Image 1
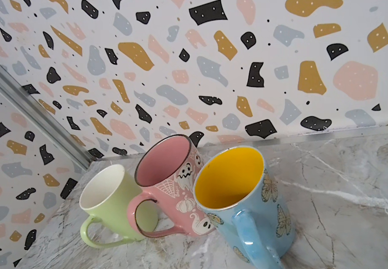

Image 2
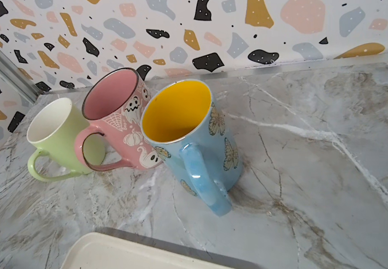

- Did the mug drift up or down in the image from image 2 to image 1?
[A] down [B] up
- [A] down
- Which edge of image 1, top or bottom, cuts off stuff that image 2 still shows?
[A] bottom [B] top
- [A] bottom
